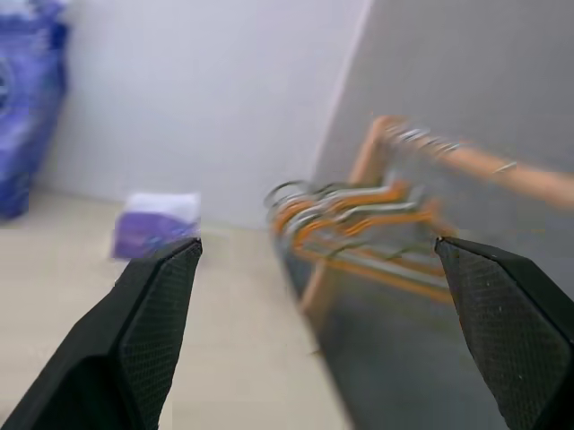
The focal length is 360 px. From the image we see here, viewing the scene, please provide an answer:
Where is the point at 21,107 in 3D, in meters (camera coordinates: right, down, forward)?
(-0.393, -0.161, 0.519)

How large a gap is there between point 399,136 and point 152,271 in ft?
1.285

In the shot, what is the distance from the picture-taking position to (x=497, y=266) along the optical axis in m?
0.077

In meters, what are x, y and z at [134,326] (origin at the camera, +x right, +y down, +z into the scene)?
(-0.027, 0.020, 0.062)

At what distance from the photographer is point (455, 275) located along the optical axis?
3.81 inches

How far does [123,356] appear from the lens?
0.059 metres

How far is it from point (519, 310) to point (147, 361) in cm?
7.3

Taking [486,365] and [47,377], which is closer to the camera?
[47,377]

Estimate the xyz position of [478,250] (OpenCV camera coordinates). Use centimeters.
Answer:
(4.8, 0.9, 8.6)

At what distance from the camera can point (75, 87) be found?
62.9 cm

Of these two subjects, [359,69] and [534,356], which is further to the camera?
[359,69]

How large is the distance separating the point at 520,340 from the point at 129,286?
78 millimetres

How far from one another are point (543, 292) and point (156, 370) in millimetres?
78

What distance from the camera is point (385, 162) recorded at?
46.0cm

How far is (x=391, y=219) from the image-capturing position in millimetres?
415

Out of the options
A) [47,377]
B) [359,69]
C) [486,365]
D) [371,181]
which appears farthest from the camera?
[359,69]

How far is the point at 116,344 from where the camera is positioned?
0.058 meters

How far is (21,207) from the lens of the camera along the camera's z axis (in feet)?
1.835

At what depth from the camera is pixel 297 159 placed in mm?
792

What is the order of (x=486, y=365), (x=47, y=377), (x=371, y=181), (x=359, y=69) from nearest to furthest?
(x=47, y=377), (x=486, y=365), (x=371, y=181), (x=359, y=69)

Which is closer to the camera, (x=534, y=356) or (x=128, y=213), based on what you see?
(x=534, y=356)

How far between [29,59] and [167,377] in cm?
64.8

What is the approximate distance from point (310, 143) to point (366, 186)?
0.348 m
